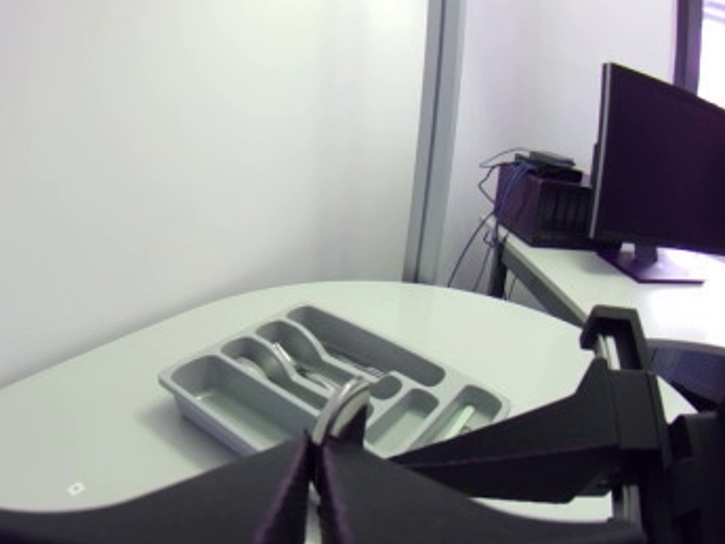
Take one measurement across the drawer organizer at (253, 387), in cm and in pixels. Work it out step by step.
Physical size ≈ 39.3 cm
Edge pixels: (160, 377), (469, 381)
Apparent size = √((469 - 160)² + (381 - 377)²) = 309 px
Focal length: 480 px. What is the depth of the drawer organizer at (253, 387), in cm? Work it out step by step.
Distance = focal length × physical size / apparent size = 480 × 39.3 / 309 = 61.0 cm
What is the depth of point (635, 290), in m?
1.028
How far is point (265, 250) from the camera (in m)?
0.962
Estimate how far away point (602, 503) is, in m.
0.454
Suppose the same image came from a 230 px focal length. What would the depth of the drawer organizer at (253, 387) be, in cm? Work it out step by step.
Distance = focal length × physical size / apparent size = 230 × 39.3 / 309 = 29.3 cm
